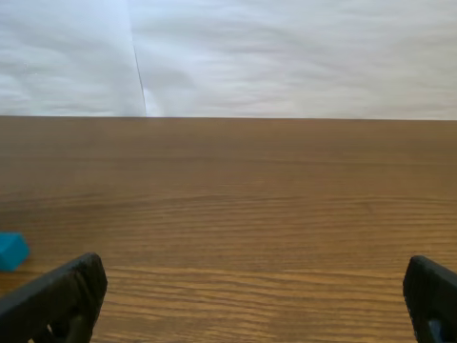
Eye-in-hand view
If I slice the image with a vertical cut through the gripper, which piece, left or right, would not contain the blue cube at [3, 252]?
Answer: right
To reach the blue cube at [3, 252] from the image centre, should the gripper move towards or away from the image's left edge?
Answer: towards
